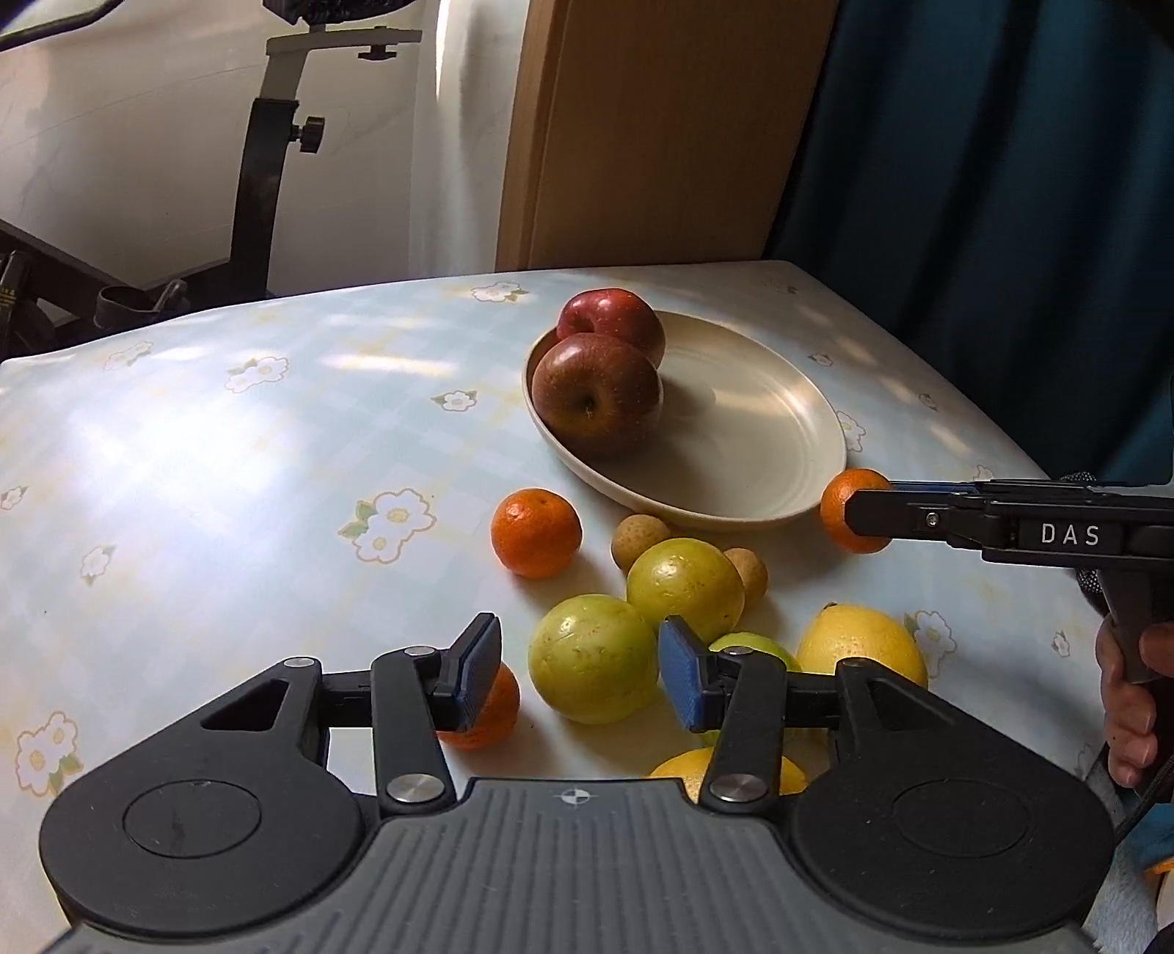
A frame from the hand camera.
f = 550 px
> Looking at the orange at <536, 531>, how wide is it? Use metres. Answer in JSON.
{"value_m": 0.038}
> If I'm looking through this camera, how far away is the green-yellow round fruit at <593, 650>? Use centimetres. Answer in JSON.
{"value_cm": 17.9}
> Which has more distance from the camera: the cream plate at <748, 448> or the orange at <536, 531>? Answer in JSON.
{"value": "cream plate"}
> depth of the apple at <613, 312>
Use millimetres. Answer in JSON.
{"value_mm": 302}
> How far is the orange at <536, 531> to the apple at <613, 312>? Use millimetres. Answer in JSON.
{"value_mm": 147}
